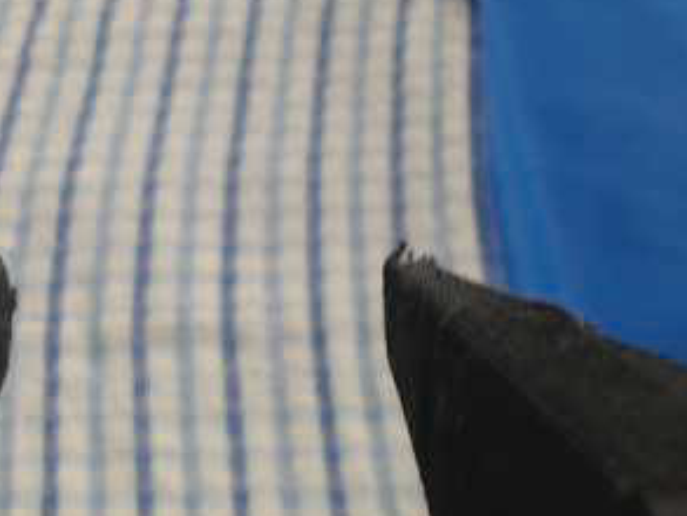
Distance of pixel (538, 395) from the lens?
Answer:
11.6 centimetres
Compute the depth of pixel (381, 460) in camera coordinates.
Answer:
42.7 centimetres
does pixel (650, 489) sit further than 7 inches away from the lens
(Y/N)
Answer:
N
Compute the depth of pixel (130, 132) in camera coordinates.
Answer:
51.5 centimetres
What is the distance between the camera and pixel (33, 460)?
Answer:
42.4 centimetres
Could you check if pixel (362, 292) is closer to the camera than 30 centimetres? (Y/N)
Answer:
N
